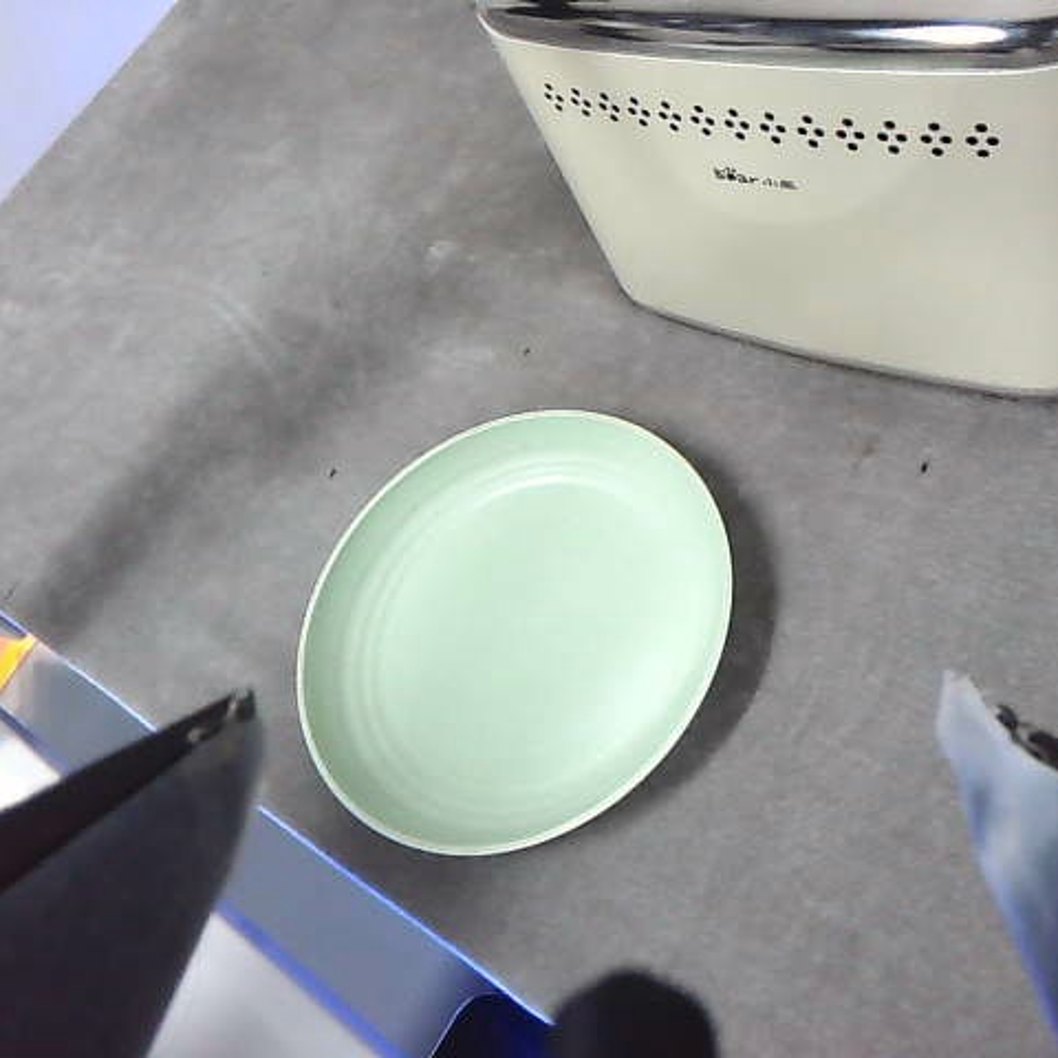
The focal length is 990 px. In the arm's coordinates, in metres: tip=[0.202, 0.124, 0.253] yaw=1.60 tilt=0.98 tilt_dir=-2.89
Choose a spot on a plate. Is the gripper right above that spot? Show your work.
Plate: at (516, 627)
Where the gripper would land: (836, 993)
Error right in the picture: about -0.121 m
Error up in the picture: about 0.149 m
Picture right, in the arm's axes = (cos(yaw), sin(yaw)) = (cos(1.60), sin(1.60)) = (-0.029, 1.000)
Picture up, in the arm's axes = (-sin(yaw), cos(yaw)) = (-1.000, -0.029)
Move = error right * picture right + error up * picture up = -0.121 * (-0.029, 1.000) + 0.149 * (-1.000, -0.029) = (-0.145, -0.125) m
Goal = tip + move = (0.202, 0.124) + (-0.145, -0.125) = (0.057, -0.001) m
Distance to move = sqrt((-0.145)^2 + (-0.125)^2) = 0.191 m
Lined up (within 0.02 m)? 0.191 >= 0.02, so no
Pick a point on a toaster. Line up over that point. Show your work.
Toaster: at (962, 192)
Where the gripper would land: (836, 993)
Error right in the picture: about 0.078 m
Error up in the picture: about 0.203 m
Picture right, in the arm's axes = (cos(yaw), sin(yaw)) = (cos(1.60), sin(1.60)) = (-0.029, 1.000)
Picture up, in the arm's axes = (-sin(yaw), cos(yaw)) = (-1.000, -0.029)
Move = error right * picture right + error up * picture up = 0.078 * (-0.029, 1.000) + 0.203 * (-1.000, -0.029) = (-0.205, 0.072) m
Goal = tip + move = (0.202, 0.124) + (-0.205, 0.072) = (-0.003, 0.196) m
Distance to move = sqrt((-0.205)^2 + 0.072^2) = 0.217 m
Lined up to begin with (within 0.02 m)? 0.217 >= 0.02, so no
